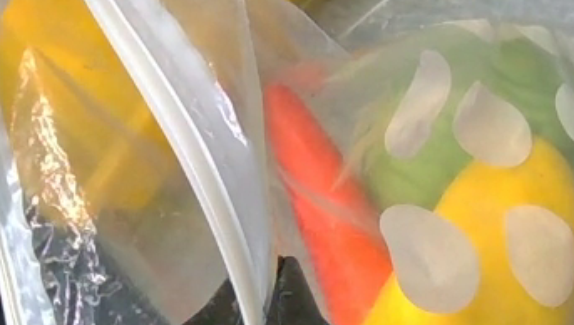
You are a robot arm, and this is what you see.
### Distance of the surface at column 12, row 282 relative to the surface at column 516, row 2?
The real-world distance between the surface at column 516, row 2 and the surface at column 12, row 282 is approximately 25.6 cm.

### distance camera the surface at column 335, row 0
Along the camera's viewing axis, the surface at column 335, row 0 is 38.9 cm out.

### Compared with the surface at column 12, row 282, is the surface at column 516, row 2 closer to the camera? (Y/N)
N

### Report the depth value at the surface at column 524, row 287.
The surface at column 524, row 287 lies at roughly 21.5 cm from the camera.

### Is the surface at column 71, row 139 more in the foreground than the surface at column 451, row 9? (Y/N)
Y

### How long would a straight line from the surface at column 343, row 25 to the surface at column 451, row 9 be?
The straight-line distance between the surface at column 343, row 25 and the surface at column 451, row 9 is 5.8 cm.

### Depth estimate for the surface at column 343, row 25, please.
Relative to the camera, the surface at column 343, row 25 sits at a depth of 38.5 cm.

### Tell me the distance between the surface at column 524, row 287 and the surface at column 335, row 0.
The real-world distance between the surface at column 524, row 287 and the surface at column 335, row 0 is approximately 21.8 cm.

